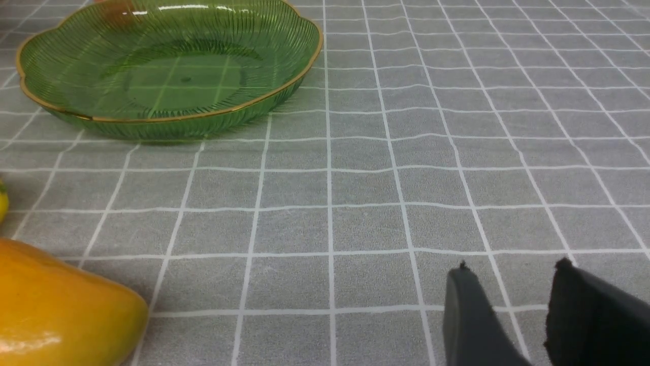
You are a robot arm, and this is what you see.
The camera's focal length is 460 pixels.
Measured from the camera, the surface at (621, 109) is 41.3 centimetres away.
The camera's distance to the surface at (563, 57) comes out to 48.8 centimetres.
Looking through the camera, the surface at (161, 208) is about 31.5 centimetres away.
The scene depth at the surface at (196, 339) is 24.5 centimetres.
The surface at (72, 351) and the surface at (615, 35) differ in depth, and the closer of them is the surface at (72, 351).
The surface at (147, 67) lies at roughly 46.0 centimetres from the camera.
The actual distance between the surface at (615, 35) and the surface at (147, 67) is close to 51.5 centimetres.
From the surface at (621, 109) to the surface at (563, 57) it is 10.2 centimetres.
